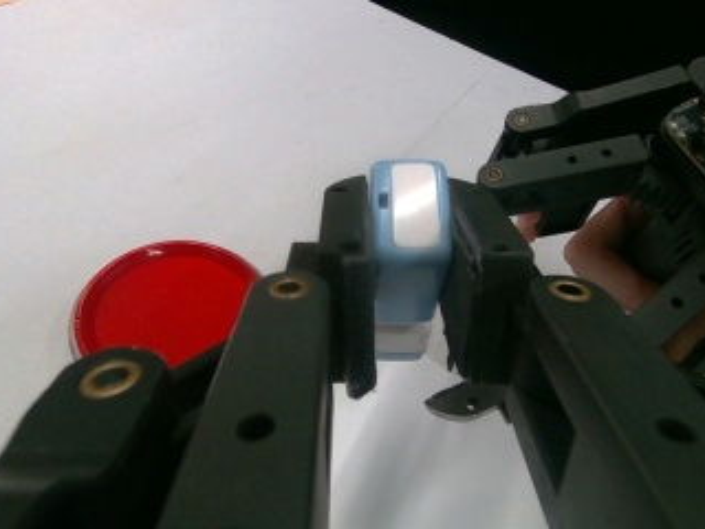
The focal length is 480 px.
[request] Where in the image can you see the flat red round disc?
[reply] column 164, row 300
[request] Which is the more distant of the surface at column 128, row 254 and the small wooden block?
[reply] No small wooden block visible.
